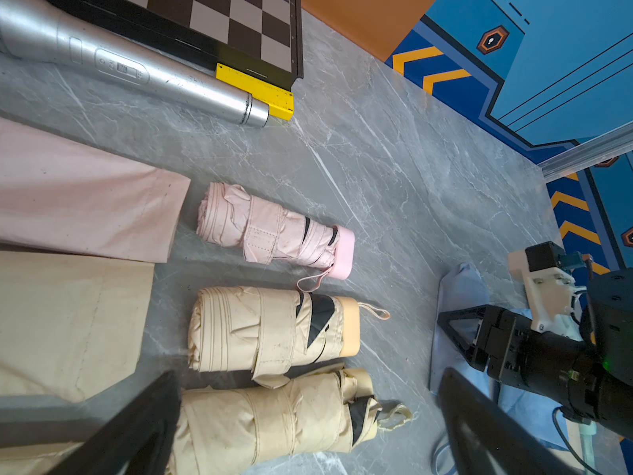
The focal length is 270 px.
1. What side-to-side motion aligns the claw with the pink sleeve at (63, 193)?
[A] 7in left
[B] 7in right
A
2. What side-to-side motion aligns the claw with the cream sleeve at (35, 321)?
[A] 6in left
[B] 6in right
A
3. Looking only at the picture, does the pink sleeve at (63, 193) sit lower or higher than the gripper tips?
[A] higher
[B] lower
A
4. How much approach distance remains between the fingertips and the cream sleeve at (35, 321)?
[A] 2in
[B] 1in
A
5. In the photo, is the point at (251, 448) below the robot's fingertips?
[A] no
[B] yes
B
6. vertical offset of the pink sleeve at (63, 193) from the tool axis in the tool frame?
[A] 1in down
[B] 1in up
B
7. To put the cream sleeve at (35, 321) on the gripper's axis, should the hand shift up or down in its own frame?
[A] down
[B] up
A
